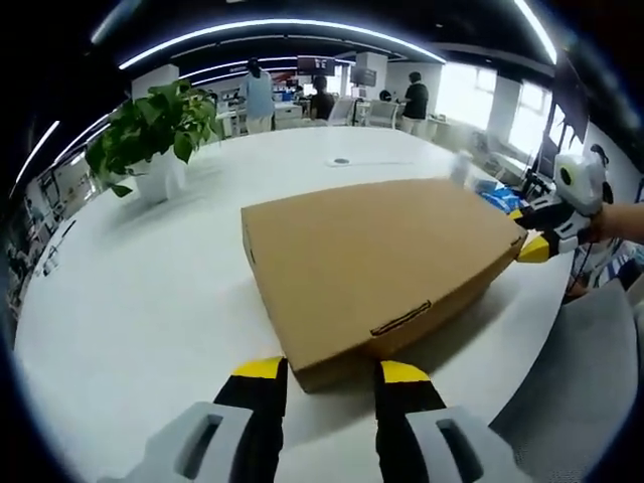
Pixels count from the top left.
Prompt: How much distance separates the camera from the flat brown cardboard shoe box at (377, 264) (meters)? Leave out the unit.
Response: 0.133

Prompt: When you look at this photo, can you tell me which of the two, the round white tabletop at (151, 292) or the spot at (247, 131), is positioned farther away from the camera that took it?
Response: spot at (247, 131)

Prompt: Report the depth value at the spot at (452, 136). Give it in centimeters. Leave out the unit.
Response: 336.6

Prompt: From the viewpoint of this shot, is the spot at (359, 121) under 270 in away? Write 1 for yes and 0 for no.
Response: 1

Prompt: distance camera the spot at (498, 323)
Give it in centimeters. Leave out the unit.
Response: 20.4

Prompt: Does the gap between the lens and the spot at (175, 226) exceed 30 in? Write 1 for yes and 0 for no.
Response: 0

